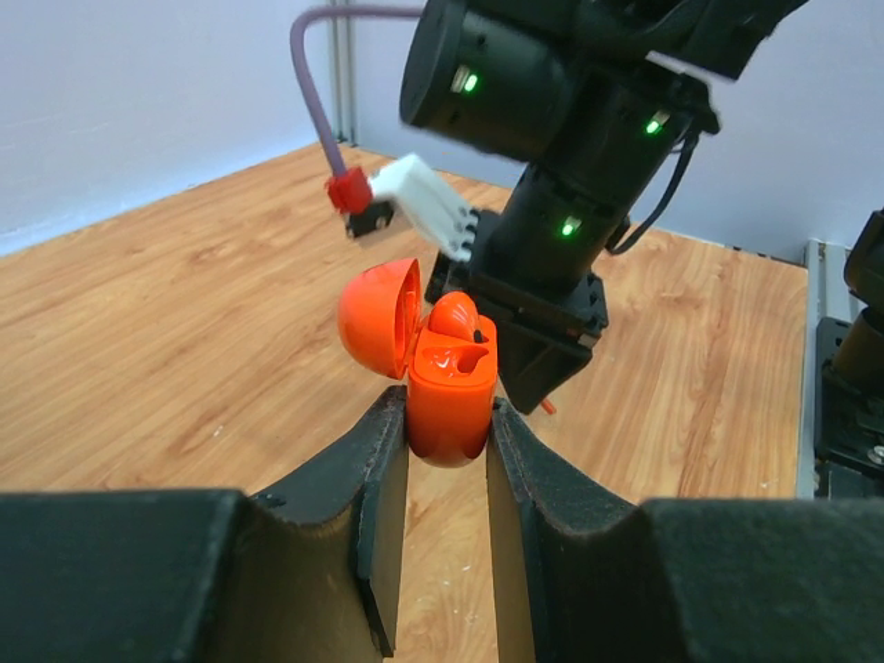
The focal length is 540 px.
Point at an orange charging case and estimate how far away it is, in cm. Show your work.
Position in the image: (449, 362)
Opposite edges: (374, 267), (485, 437)
Apparent size = √((485 - 374)² + (437 - 267)²) = 203 px
Physical size ≈ 4.7 cm
Depth = focal length × physical size / apparent size = 540 × 4.7 / 203 = 12.5 cm
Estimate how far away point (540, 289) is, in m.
0.283
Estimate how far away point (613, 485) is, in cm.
34.8
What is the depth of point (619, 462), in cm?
36.4
